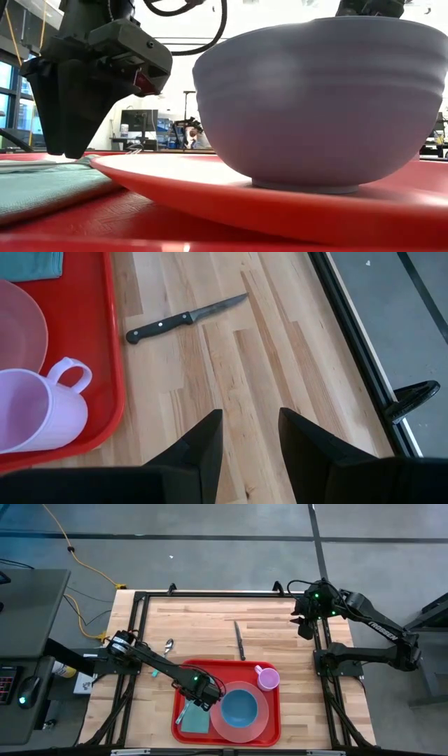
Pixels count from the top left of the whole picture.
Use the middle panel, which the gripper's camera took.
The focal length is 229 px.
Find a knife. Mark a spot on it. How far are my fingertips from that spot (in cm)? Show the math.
Where the fingertips would meet: at (250, 418), depth ≈ 10.9 cm
Knife: at (183, 320), depth ≈ 36.1 cm
Ahead = object depth − fingertip depth = 36.1 − 10.9 = 25.2 cm
Right of the fingertips ≈ -8.1 cm
Down from the fingertips ≈ -11.3 cm
Total distance = √(ahead² + right² + down²) = √(25.2² + (-8.1)² + (-11.3)²) = 28.8 cm
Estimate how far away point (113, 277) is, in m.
0.39
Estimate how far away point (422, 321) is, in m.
1.46
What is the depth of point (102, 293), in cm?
37.1
